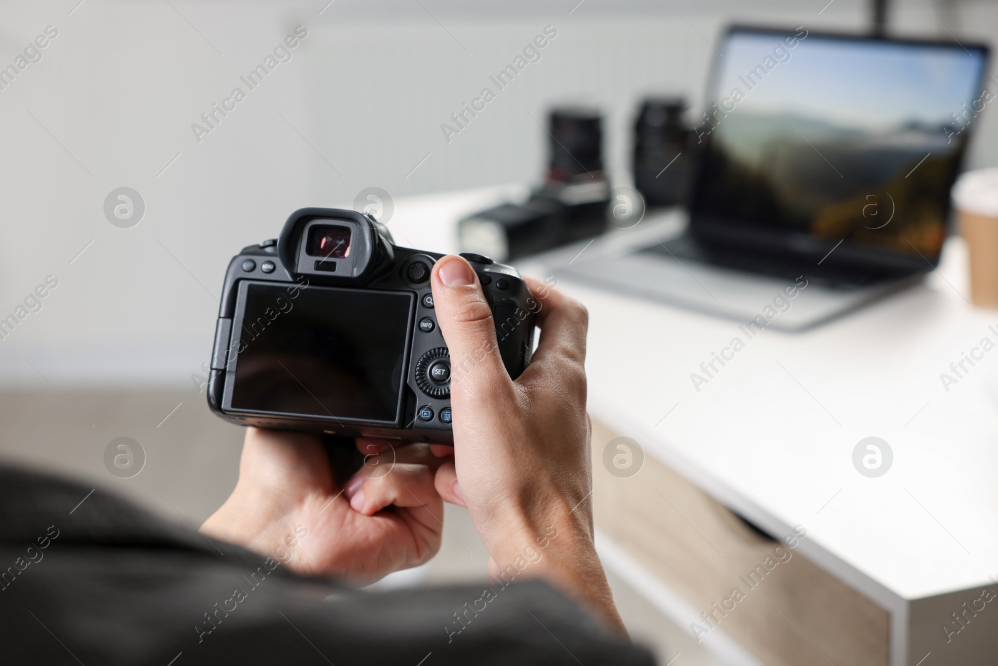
Find the true width of the camera lcd screen near (322,351). Measure in cm. Digits only. 7.2
Let me know the depth of the camera lcd screen near (322,351). Measure in cm. Digits only. 55.8
What's the overall length of the black dslr camera near (348,334), in cm? Digits only. 13.4
